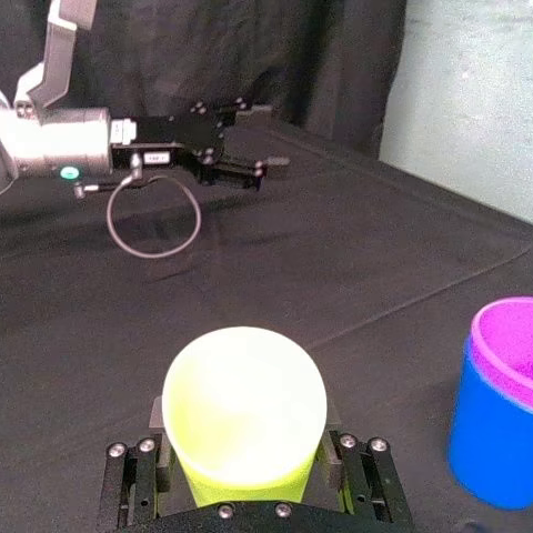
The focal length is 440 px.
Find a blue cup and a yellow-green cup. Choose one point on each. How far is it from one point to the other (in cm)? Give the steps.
Blue cup: pixel (508, 435), depth ≈ 18.9 cm
Yellow-green cup: pixel (244, 396), depth ≈ 18.2 cm
Difference across the image ≈ 11.7 cm
Depth difference = 18.9 - 18.2 = 0.7 cm
Straight-line distance = √(difference across the image² + depth difference²) = √(11.7² + 0.7²) = 11.7 cm
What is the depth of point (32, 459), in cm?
26.2
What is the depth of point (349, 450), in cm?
15.3
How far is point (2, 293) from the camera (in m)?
0.408
